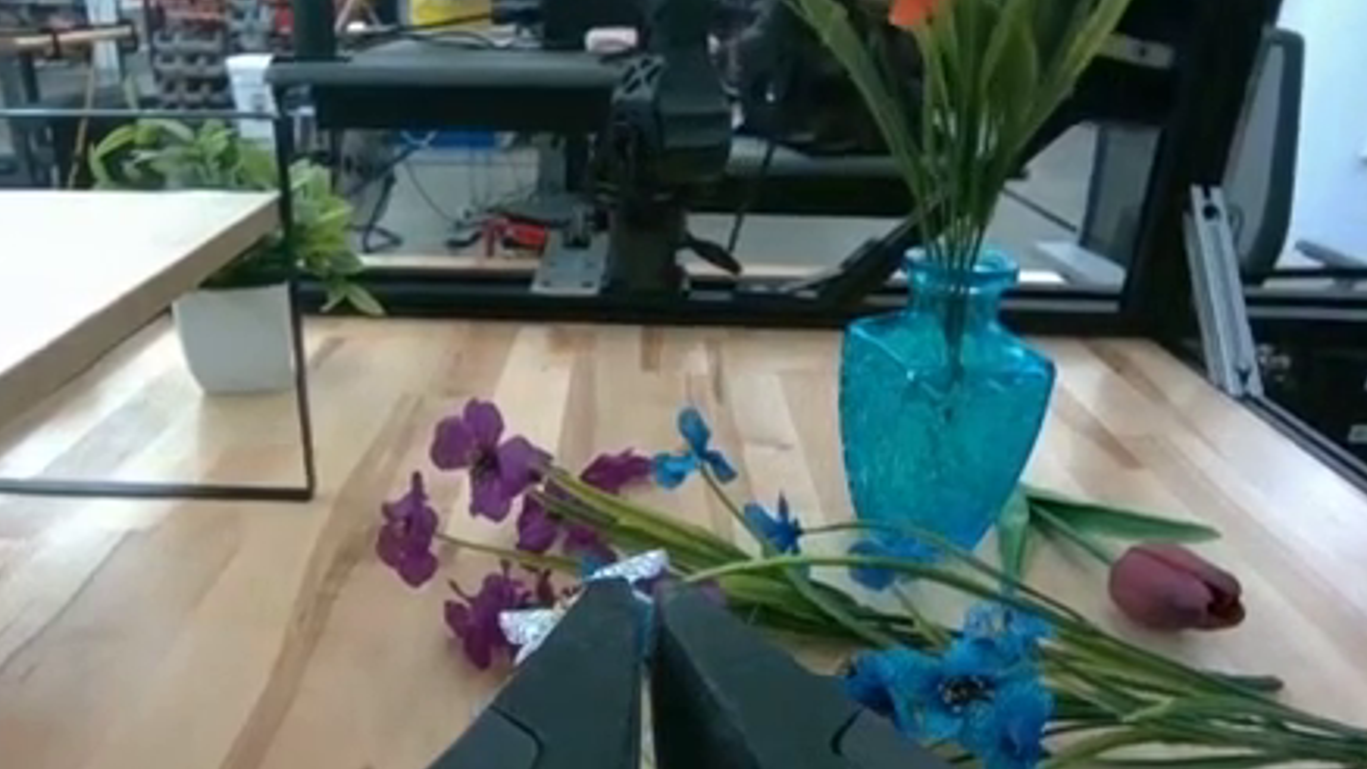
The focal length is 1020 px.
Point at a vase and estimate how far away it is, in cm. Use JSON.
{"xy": [943, 386], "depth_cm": 41.7}
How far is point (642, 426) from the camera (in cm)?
62.2
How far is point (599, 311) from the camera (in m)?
0.800
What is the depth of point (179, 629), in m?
0.436
